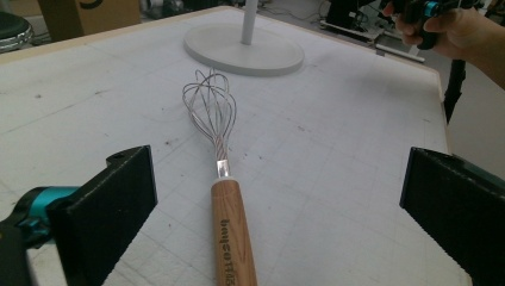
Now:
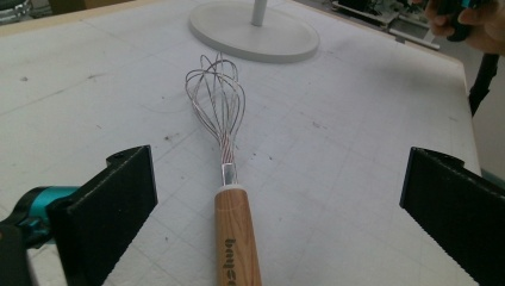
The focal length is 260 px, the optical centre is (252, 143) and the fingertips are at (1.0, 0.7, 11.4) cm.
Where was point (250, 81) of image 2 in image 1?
[241, 93]
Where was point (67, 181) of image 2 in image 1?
[69, 182]
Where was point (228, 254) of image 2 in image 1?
[223, 232]
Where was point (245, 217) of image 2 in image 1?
[238, 202]
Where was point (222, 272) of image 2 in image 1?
[218, 246]
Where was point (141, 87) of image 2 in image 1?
[142, 100]
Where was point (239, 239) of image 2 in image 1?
[233, 219]
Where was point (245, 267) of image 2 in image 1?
[238, 241]
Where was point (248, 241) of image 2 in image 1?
[240, 221]
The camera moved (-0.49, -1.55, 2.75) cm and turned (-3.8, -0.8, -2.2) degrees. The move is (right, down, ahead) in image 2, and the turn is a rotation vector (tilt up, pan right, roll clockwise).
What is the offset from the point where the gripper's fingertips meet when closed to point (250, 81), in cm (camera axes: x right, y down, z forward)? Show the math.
Match in image 1: (241, 93)
Lens distortion: small
With the camera's turn undone = (241, 93) rotated by (3.8, 0.8, 2.2) degrees = (247, 75)
Parallax in y = 75 - 81 = -6 px, too small to triangulate
Depth ≈ 31.0 cm
Right of the camera = (x - centre x) * depth / focal length = (250 - 252) * 31.0 / 260 = -0.2 cm
Down from the camera = (y - centre y) * depth / focal length = (81 - 143) * 31.0 / 260 = -7.4 cm
From the fingertips = (right, down, depth) - fingertips = (-0.2, -7.4, 31.0) - (1.0, 0.7, 11.4) = (-1.2, -8.1, 19.6) cm
Between the fingers? no
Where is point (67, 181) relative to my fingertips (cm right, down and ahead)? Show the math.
Match in image 1: (69, 182)
Lens distortion: small
With the camera's turn undone = (69, 182) rotated by (3.8, 0.8, 2.2) degrees = (75, 157)
Parallax in y = 157 - 181 = -24 px
Pixels from centre = 157 - 143 = 14 px
Depth = (focal length * move down - pixels from centre * move ahead) / parallax = (260 * (-1.55) - 14 * 2.75) / (-24) = (-403 - 38.5) / (-24) = -441.5 / (-24) = 18.4 cm
Right of the camera ≈ -13.3 cm
Down from the camera ≈ 2.8 cm
From the fingertips = (right, down, depth) - fingertips = (-13.3, 2.8, 18.4) - (1.0, 0.7, 11.4) = (-14.3, 2.1, 7.0) cm
Between the fingers? no
